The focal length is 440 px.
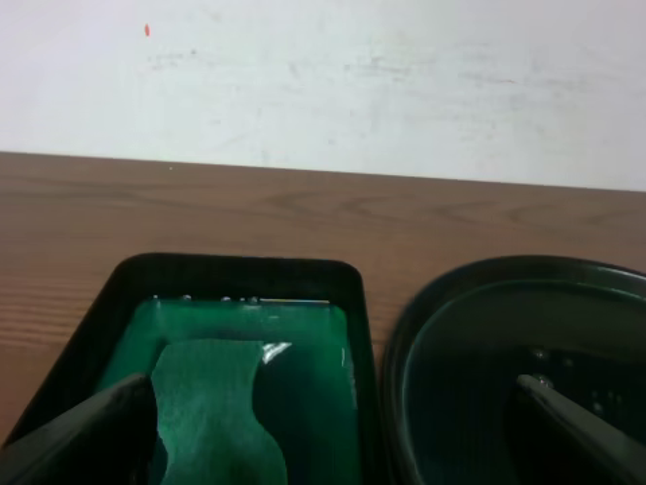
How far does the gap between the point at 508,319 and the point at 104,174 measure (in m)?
0.502

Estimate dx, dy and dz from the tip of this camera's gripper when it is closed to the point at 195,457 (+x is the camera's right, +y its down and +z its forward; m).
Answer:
(-0.066, 0.075, 0.126)

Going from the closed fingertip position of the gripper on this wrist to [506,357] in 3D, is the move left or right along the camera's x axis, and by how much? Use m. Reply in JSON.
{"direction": "right", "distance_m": 0.138}

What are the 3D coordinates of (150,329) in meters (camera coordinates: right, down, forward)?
(-0.130, 0.065, 0.332)

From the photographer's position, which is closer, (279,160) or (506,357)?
(506,357)

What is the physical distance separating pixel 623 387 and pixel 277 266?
0.271 m

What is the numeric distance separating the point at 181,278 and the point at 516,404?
304mm

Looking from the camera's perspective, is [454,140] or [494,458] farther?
[454,140]

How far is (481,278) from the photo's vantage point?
1.300 ft

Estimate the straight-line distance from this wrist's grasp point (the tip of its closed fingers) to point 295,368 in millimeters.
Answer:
221

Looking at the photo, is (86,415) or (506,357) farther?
(506,357)

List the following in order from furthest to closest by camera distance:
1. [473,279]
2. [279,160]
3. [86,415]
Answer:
[279,160] → [473,279] → [86,415]

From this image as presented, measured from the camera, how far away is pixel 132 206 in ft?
1.631

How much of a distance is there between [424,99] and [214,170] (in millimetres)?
294

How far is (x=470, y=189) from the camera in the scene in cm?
60.1

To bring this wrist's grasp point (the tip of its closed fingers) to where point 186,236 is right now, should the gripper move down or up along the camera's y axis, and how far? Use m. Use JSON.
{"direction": "up", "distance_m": 0.040}

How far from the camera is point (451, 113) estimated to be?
22.72 inches

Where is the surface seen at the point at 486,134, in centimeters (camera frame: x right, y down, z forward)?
(22.3, -14.8, 59.1)

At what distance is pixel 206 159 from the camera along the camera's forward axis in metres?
0.608

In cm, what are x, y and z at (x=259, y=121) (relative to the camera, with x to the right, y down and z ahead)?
(-8.5, -16.0, 58.2)

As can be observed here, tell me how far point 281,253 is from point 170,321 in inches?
5.27

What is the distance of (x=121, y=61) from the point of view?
21.36 inches

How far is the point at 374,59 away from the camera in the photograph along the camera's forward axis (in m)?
0.542

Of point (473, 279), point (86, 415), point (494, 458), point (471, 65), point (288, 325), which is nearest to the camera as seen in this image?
point (86, 415)

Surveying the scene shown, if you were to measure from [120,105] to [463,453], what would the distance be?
0.556 metres

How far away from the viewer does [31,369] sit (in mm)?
295

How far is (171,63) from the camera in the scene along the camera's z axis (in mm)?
544
